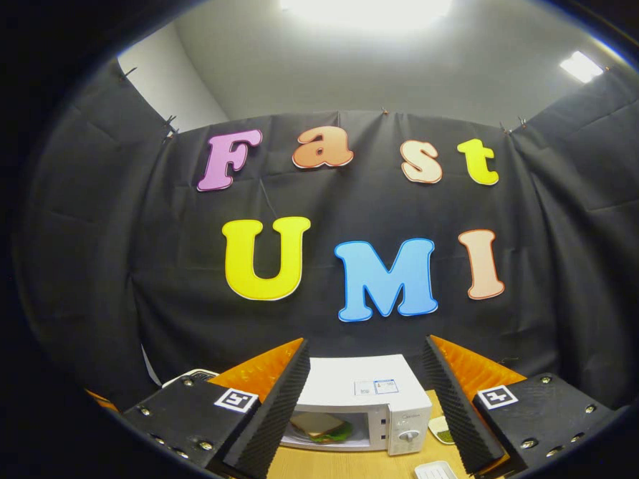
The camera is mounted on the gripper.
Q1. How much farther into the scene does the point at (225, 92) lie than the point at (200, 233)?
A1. 0.875 m

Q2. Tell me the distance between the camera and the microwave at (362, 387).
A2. 0.388 m

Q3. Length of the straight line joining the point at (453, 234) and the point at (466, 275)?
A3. 0.184 m

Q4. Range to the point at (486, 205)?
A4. 0.772 m

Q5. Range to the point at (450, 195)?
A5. 0.797 m

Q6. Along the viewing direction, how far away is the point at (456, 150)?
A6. 0.845 m

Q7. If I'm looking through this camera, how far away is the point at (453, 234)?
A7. 0.762 m

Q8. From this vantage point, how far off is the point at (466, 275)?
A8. 0.717 m

